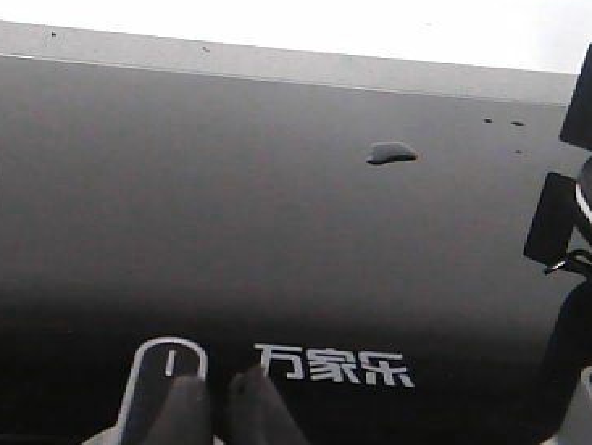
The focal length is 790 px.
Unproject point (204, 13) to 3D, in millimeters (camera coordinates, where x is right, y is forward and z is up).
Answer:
(-63, 540, 143)

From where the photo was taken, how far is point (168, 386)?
15.7 cm

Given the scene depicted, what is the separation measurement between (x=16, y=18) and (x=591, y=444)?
46.5cm

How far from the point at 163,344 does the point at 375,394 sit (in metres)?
0.08

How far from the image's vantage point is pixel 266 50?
1.789ft

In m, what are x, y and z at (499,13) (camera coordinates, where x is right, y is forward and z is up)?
(0.140, 0.568, 0.145)

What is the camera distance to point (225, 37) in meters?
0.55

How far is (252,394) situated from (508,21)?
0.52m

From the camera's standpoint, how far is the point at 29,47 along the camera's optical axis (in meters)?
0.47

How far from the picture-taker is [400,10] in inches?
21.94

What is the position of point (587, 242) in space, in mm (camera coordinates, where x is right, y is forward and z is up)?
(116, 333, -8)

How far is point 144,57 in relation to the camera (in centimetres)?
49.0

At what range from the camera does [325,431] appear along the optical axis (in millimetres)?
210

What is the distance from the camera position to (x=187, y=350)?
16.9 cm

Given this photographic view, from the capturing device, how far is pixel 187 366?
165mm
